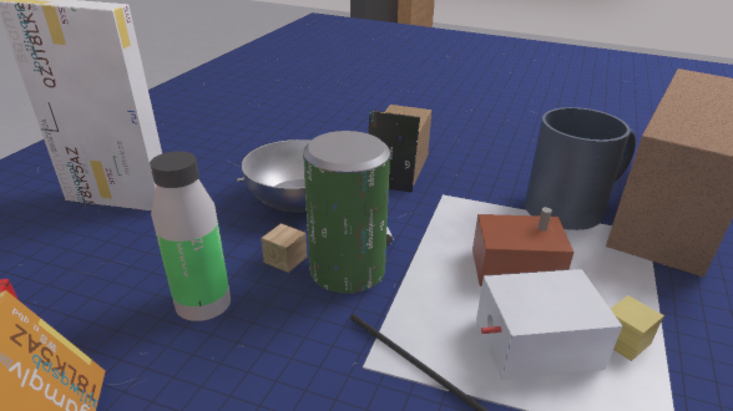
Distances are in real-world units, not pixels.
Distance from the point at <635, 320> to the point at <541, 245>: 9 cm
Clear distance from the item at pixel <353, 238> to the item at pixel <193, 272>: 7 cm
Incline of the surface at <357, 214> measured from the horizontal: 90°
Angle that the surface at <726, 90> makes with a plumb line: 90°
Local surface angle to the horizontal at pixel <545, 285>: 0°
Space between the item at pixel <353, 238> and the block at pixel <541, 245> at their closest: 8 cm
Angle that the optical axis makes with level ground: 31°
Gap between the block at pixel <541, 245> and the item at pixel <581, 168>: 5 cm
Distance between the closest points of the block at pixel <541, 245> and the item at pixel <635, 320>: 5 cm
